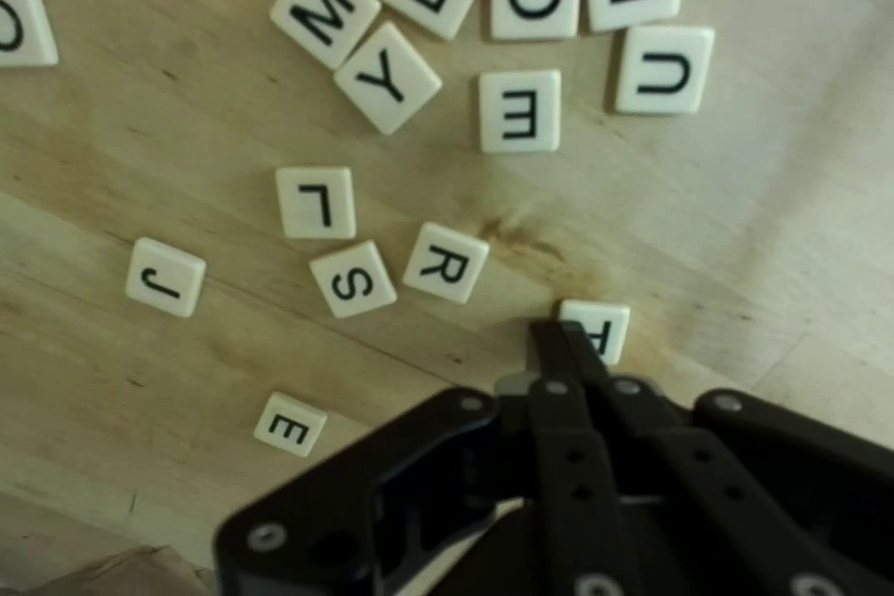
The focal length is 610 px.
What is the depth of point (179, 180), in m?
0.16
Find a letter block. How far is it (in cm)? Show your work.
Pixel: (293, 420)
Edges: (262, 413), (318, 437)
Apparent size = √((318 - 262)² + (437 - 413)²) = 61 px
Real size ≈ 1.9 cm
Depth = focal length · real size / apparent size = 610 · 1.9 / 61 = 19.0 cm
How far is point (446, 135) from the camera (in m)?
0.15
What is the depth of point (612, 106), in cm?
14.5
